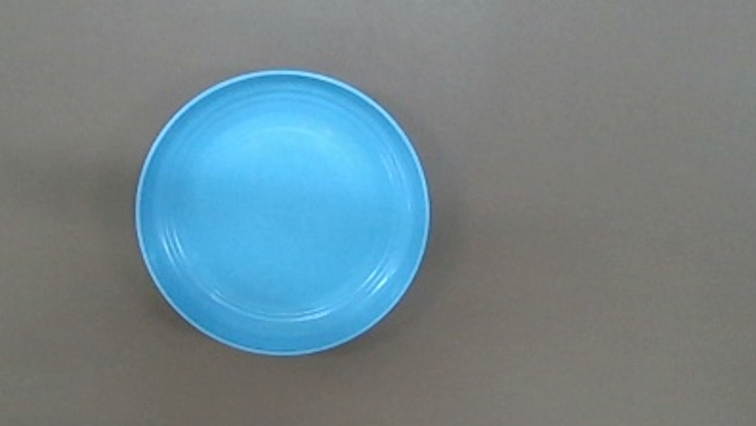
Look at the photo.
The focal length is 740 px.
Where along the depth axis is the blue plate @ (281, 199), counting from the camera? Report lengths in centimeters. About 52 centimeters.
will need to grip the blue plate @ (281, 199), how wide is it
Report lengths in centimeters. Something like 20 centimeters.
